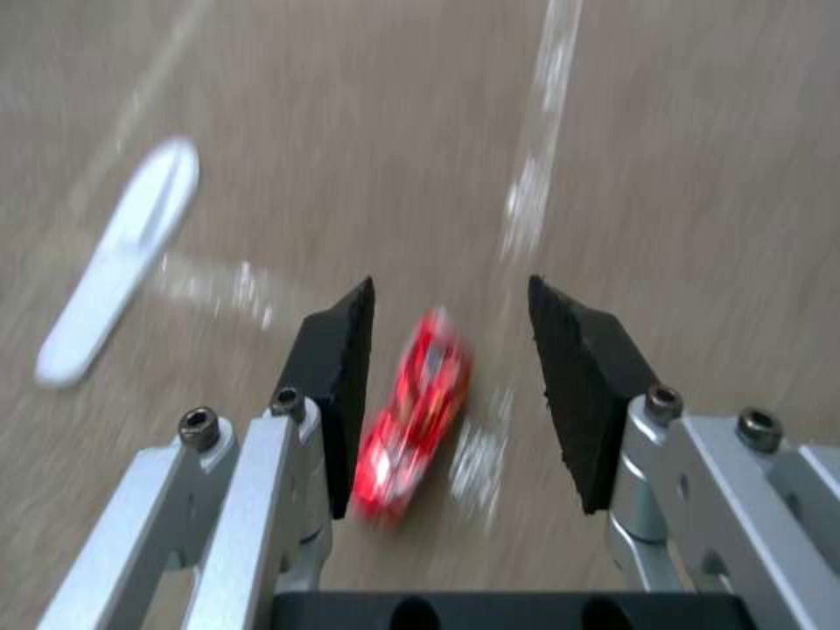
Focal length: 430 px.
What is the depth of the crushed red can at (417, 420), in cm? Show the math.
Physical size ≈ 5.8 cm
Edge pixels: (388, 406), (446, 435)
Size in pixels = √((446 − 388)² + (435 − 406)²) = 65 px
Depth = focal length × physical size ÷ size in pixels = 430 × 5.8 ÷ 65 = 38.4 cm
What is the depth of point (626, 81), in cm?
55.2
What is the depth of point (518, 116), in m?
0.559
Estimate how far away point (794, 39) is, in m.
0.536
